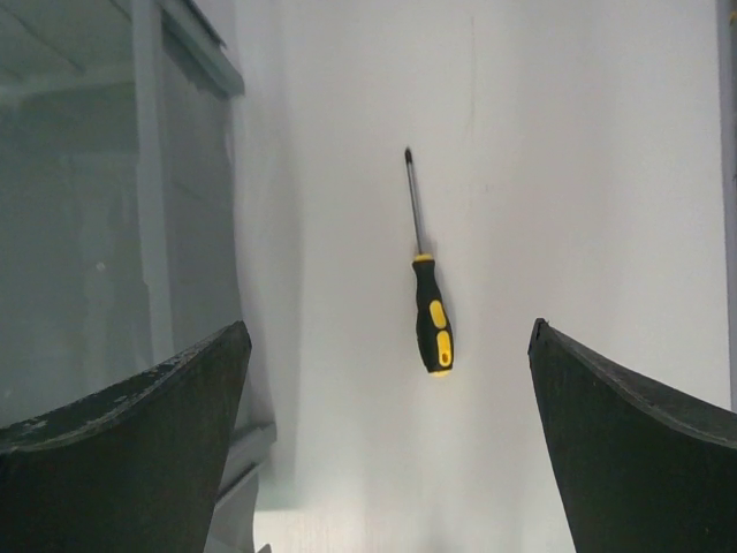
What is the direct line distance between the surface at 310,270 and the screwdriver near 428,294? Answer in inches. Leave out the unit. 4.3
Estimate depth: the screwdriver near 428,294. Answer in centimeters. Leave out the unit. 42.0
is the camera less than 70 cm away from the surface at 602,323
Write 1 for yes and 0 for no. 1
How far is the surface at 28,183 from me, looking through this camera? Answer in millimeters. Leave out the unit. 478
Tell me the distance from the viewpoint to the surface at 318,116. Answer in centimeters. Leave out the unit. 46.0
